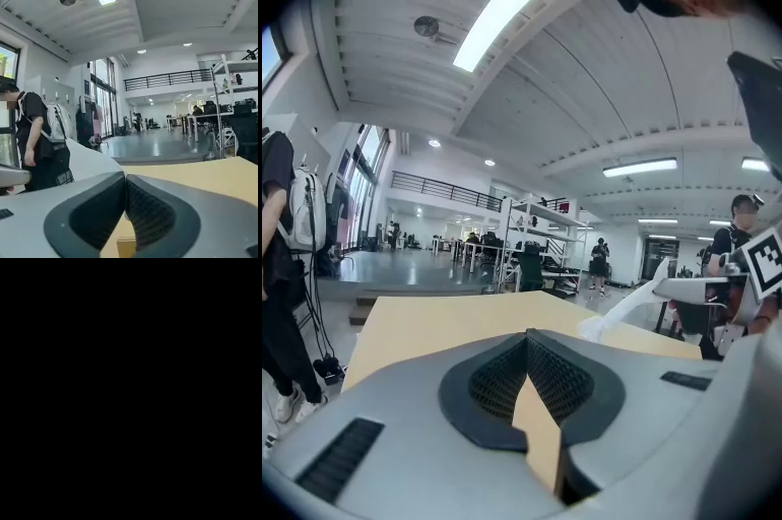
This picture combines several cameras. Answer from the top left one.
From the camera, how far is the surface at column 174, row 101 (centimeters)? 483.5
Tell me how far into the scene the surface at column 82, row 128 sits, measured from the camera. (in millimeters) 2995
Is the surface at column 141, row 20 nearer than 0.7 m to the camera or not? No
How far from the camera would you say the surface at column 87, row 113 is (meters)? 3.126
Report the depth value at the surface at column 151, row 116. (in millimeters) 5066
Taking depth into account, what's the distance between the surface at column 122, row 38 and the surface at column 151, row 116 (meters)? 3.267
